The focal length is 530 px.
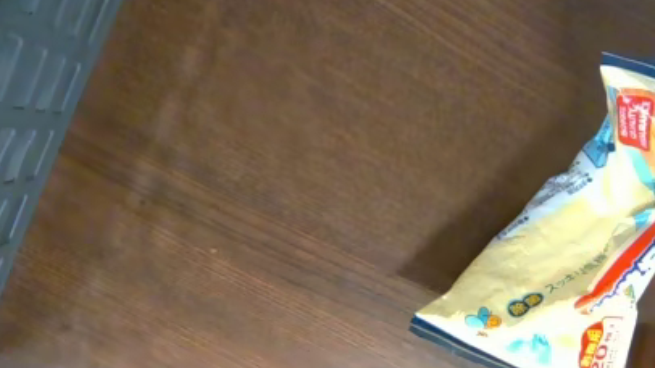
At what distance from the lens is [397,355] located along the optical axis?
322 mm

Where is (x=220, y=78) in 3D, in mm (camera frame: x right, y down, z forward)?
(-63, -62, 313)

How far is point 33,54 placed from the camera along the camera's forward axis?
211mm

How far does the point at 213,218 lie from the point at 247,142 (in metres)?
0.050

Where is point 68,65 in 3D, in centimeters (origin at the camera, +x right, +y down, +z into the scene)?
(-12.3, -5.6, 25.2)

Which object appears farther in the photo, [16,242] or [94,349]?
[94,349]

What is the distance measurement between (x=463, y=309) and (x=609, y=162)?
0.376 feet

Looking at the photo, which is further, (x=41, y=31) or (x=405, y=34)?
(x=405, y=34)

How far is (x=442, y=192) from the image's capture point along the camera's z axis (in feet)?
1.049

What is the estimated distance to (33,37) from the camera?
206 mm

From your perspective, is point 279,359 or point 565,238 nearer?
point 565,238

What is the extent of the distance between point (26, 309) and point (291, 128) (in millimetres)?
196

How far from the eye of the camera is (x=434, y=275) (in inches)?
12.64

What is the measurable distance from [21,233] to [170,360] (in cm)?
11.4

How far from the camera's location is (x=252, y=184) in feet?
1.036

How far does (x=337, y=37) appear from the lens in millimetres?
315

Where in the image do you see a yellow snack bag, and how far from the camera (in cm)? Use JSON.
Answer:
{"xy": [613, 249], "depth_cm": 26.9}

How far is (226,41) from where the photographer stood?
31.3cm
